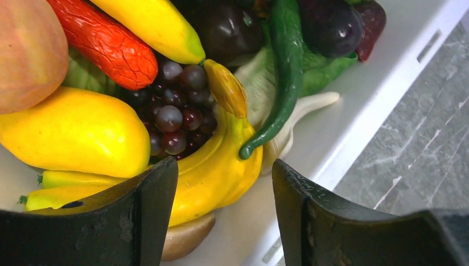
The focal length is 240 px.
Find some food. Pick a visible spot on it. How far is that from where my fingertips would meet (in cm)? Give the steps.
Where the fingertips would meet: pixel (224, 162), depth ≈ 14.9 cm
Food: pixel (80, 133), depth ≈ 15.8 cm
Ahead = object depth − fingertip depth = 15.8 − 14.9 = 0.9 cm
Right of the fingertips ≈ -9.6 cm
Down from the fingertips ≈ -1.8 cm
Straight-line distance = √(ahead² + right² + down²) = √(0.9² + (-9.6)² + (-1.8)²) = 9.8 cm
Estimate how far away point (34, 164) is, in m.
0.163
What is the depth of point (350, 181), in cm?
36.6
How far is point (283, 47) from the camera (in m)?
0.210
